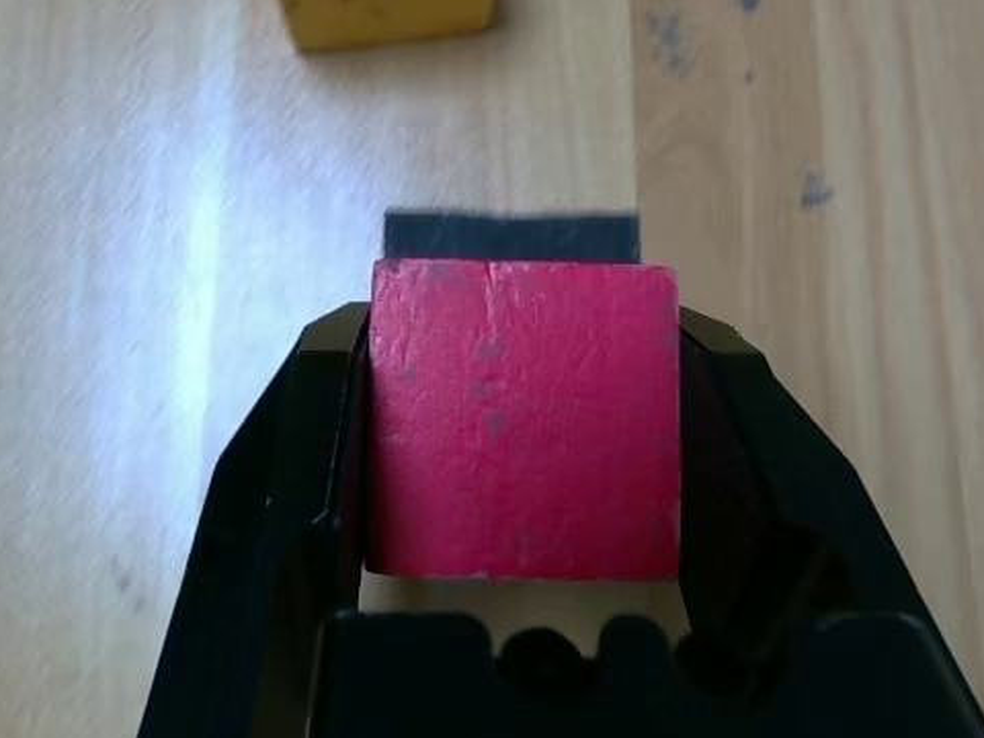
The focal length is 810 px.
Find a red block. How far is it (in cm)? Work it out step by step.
Location: (523, 460)
Edge pixels: (523, 576), (526, 263)
Apparent size = √((526 - 523)² + (576 - 263)²) = 313 px
True size ≈ 4.0 cm
Distance = focal length × true size / apparent size = 810 × 4.0 / 313 = 10.4 cm
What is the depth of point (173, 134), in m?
0.16
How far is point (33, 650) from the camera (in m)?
0.14
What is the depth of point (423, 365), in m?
0.10
